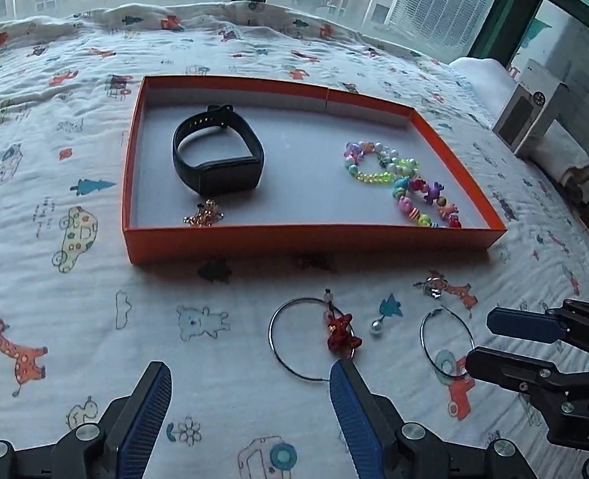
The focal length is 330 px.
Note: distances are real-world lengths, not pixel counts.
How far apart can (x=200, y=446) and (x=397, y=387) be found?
0.11 m

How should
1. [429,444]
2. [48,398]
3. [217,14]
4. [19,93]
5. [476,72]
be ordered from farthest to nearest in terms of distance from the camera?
1. [476,72]
2. [217,14]
3. [19,93]
4. [48,398]
5. [429,444]

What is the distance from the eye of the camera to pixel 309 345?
171mm

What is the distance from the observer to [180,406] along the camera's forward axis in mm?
132

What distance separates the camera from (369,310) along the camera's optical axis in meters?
0.20

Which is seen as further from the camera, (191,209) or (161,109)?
(161,109)

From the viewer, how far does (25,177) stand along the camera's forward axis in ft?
0.62

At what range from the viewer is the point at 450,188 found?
12.67 inches

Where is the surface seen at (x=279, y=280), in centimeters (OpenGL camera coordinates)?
(-0.9, -2.4, -19.2)

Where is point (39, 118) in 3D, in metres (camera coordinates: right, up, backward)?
(-0.237, 0.127, -0.234)

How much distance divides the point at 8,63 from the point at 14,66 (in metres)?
0.03

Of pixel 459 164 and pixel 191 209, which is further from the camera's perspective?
pixel 459 164

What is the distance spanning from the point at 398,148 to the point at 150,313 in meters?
0.30

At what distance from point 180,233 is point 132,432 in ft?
0.36

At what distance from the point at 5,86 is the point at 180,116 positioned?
251mm

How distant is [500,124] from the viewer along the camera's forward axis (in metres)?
0.52

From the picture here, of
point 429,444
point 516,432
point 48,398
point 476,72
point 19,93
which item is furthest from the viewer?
point 476,72

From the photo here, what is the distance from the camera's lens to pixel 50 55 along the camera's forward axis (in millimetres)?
304

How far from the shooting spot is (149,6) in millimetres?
393

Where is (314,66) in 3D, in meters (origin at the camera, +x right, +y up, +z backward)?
(0.035, 0.249, -0.432)

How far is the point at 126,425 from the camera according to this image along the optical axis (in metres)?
0.07

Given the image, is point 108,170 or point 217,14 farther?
point 217,14

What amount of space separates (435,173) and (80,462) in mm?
367
